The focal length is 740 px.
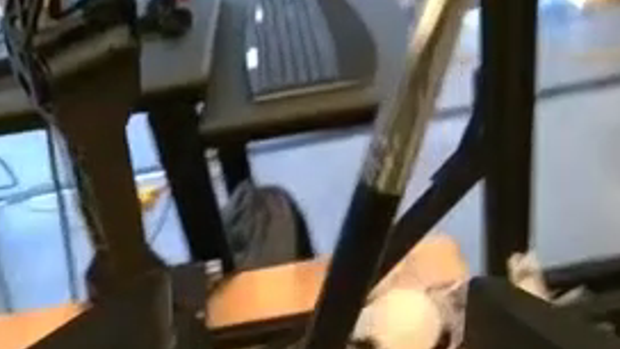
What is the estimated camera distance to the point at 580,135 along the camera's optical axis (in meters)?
2.701

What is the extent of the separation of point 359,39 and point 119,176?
744mm

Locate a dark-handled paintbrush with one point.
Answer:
(368, 206)

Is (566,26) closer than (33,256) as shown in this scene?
No

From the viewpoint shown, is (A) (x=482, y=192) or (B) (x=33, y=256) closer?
(A) (x=482, y=192)

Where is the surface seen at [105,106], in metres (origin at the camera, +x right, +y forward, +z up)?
(-0.145, 0.511, 0.048)

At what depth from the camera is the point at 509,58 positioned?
0.578 metres

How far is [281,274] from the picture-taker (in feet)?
2.860

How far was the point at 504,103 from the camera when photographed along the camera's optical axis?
59.9 cm

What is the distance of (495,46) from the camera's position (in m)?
0.575

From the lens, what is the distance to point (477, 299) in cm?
10.4

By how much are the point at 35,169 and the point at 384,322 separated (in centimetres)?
259.4

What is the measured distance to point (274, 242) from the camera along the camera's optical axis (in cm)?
158.7

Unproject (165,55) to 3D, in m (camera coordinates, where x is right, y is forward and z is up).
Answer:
(-0.228, 1.140, 0.185)

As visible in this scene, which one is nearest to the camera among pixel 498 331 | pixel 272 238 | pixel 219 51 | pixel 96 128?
pixel 498 331

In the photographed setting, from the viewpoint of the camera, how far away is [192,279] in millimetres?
797

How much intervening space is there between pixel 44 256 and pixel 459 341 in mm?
2025

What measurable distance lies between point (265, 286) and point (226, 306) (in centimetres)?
5.3
